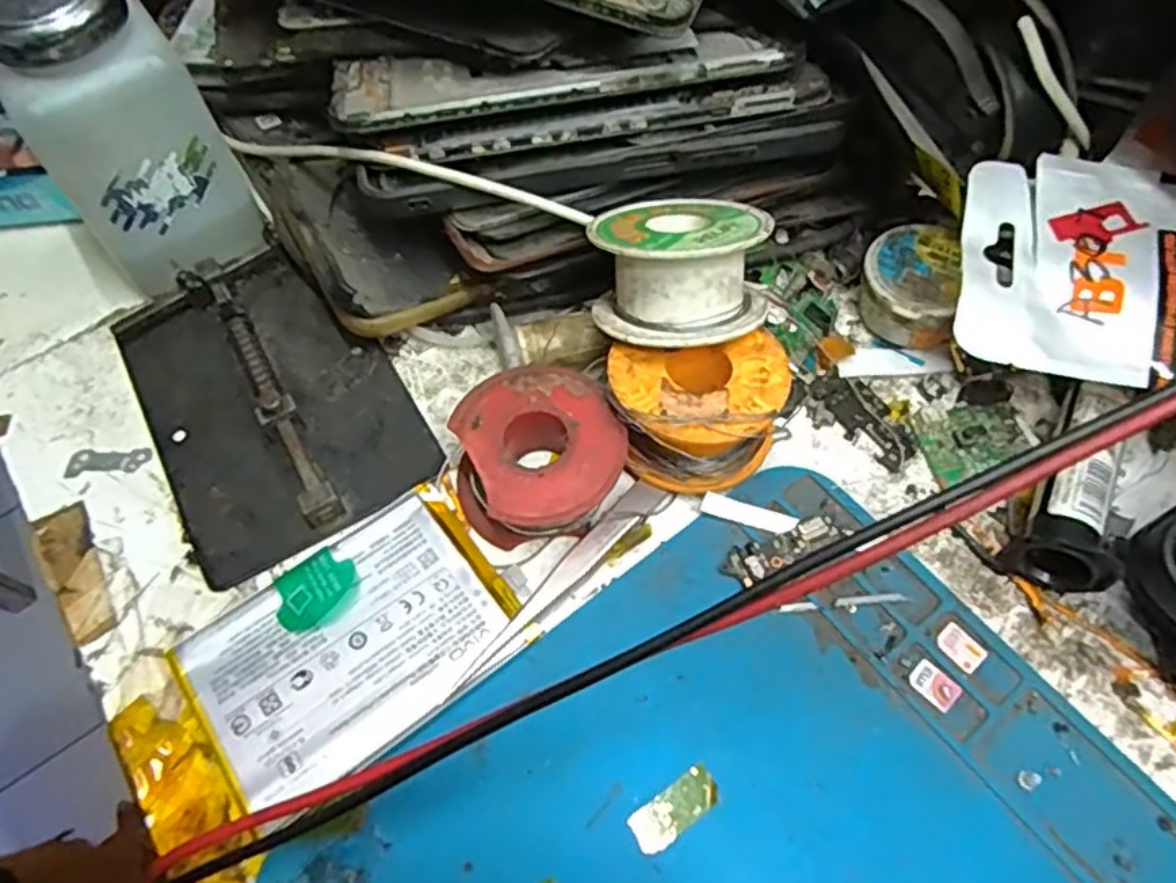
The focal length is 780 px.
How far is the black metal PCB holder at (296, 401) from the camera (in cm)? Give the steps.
Edges: (195, 284), (323, 540)
Physical span ≈ 9.5 cm
Apparent span = √((323 - 195)² + (540 - 284)²) = 286 px
Depth = focal length × physical span / apparent span = 780 × 9.5 / 286 = 25.9 cm
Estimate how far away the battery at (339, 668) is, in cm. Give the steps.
Edges: (214, 746), (490, 564)
Physical span ≈ 9.2 cm
Apparent span = √((490 - 214)² + (746 - 564)²) = 331 px
Depth = focal length × physical span / apparent span = 780 × 9.2 / 331 = 21.7 cm
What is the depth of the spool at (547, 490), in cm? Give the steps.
Edges: (512, 367), (512, 550)
Physical span ≈ 5.5 cm
Apparent span = 550 - 367 = 183 px
Depth = focal length × physical span / apparent span = 780 × 5.5 / 183 = 23.4 cm
